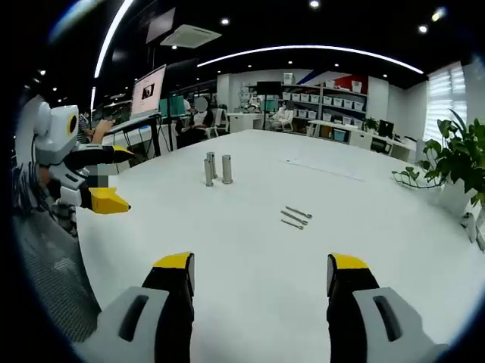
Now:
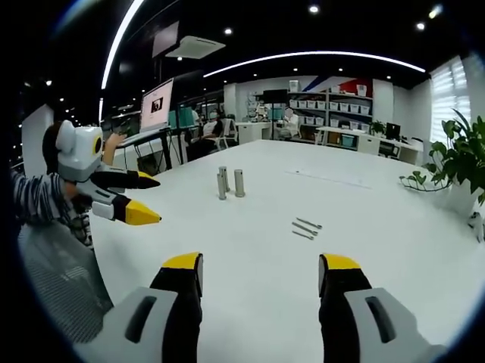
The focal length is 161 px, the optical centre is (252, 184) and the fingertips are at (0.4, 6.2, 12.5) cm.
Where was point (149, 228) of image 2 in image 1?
[126, 217]
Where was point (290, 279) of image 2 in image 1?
[280, 271]
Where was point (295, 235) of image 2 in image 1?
[284, 224]
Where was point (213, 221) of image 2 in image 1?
[198, 208]
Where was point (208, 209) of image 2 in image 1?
[193, 197]
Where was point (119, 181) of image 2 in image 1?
[94, 160]
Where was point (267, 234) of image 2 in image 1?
[254, 222]
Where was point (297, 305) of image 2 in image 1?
[288, 299]
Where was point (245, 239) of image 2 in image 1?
[231, 228]
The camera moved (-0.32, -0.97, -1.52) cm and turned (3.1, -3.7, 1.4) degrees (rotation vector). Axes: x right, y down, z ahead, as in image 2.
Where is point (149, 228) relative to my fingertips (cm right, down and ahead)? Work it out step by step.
Match in image 1: (126, 217)
Lens distortion: too large to triangulate
Estimated depth ≈ 26.7 cm
Right of the camera ≈ -20.7 cm
Down from the camera ≈ 8.9 cm
From the fingertips = (right, down, depth) - fingertips = (-20.7, 8.9, 26.7) - (0.4, 6.2, 12.5) = (-21.1, 2.7, 14.2) cm
If I closed now, would that point be between the fingertips? no
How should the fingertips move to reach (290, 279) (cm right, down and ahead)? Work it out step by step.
Match in image 1: (280, 271)
Lens distortion: too large to triangulate
Estimated depth ≈ 17.5 cm
Right of the camera ≈ 4.9 cm
Down from the camera ≈ 12.1 cm
From the fingertips = (right, down, depth) - fingertips = (4.9, 12.1, 17.5) - (0.4, 6.2, 12.5) = (4.5, 5.9, 5.0) cm
If I closed now, would that point be between the fingertips? no
